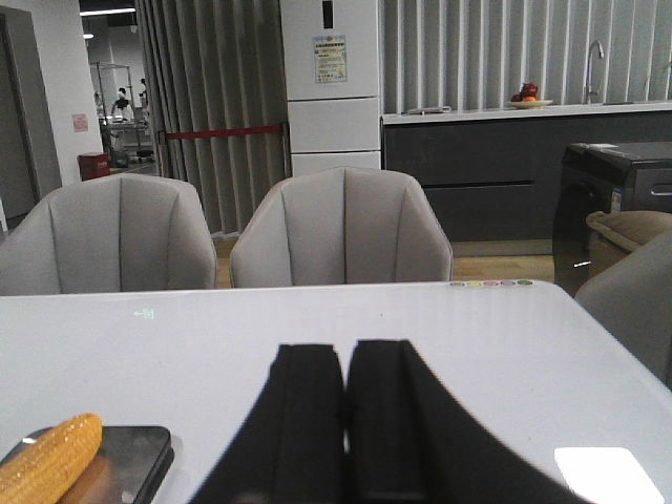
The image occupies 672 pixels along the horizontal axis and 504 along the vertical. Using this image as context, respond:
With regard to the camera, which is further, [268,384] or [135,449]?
[135,449]

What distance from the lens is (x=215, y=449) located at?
491 mm

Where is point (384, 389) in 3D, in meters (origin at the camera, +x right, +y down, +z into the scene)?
(0.010, 0.028, 0.096)

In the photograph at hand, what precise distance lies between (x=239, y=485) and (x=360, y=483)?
18 millimetres

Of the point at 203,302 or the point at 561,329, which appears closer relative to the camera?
the point at 561,329

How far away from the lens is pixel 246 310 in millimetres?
823

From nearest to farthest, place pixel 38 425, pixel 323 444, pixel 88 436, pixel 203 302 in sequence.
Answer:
1. pixel 323 444
2. pixel 88 436
3. pixel 38 425
4. pixel 203 302

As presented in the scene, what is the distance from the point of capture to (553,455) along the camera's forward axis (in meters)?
0.467

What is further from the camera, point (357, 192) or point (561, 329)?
point (357, 192)

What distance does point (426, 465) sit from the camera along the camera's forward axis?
0.076m

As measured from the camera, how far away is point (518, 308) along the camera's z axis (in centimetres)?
77.7

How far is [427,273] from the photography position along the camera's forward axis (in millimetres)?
1068

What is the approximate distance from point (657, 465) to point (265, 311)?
54.0 cm

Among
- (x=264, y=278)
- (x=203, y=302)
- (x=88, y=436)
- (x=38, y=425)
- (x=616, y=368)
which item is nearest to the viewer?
(x=88, y=436)

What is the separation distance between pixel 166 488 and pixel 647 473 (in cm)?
40.7

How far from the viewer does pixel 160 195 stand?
47.45 inches

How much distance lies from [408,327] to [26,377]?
0.499m

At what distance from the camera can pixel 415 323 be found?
2.428ft

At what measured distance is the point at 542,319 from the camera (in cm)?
73.4

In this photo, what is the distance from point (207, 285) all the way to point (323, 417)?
106.2cm

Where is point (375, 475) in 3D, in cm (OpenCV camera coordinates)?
(0.6, 3.5, 7.7)

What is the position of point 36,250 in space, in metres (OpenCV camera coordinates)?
(-0.657, 0.023, 1.154)

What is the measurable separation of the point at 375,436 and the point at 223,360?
0.611 meters
